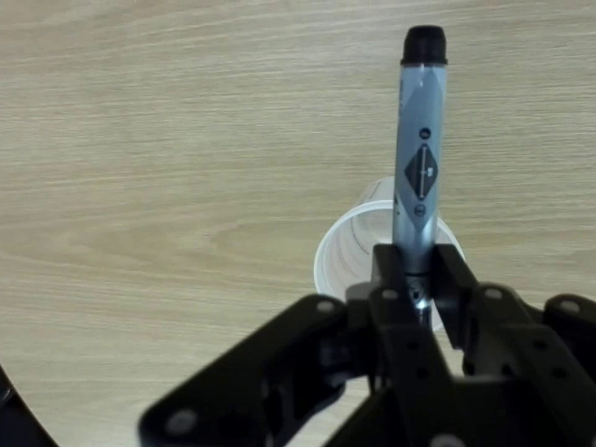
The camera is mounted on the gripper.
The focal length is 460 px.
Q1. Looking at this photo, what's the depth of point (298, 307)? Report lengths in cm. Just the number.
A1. 12.0

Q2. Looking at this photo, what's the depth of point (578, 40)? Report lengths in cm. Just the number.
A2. 29.6

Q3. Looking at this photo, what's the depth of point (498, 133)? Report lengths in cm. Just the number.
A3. 32.9

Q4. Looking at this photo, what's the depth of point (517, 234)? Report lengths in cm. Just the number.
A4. 35.3

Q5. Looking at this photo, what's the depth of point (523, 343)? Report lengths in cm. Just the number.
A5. 9.5

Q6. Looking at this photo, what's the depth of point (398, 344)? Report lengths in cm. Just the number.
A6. 9.6

